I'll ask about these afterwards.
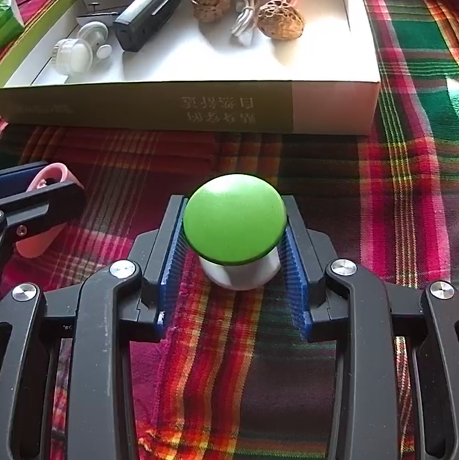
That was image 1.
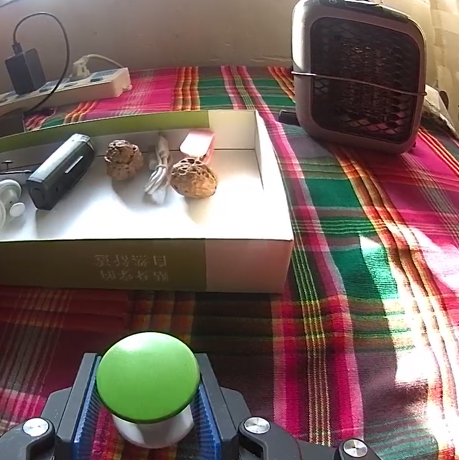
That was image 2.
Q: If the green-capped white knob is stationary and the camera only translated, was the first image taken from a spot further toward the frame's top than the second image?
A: No.
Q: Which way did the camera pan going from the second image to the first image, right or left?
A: Left.
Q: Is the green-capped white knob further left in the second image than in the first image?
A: Yes.
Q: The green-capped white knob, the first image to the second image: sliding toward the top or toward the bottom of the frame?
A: Toward the bottom.
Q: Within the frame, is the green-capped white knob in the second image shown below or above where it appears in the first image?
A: Below.
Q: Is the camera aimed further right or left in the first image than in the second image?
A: Left.
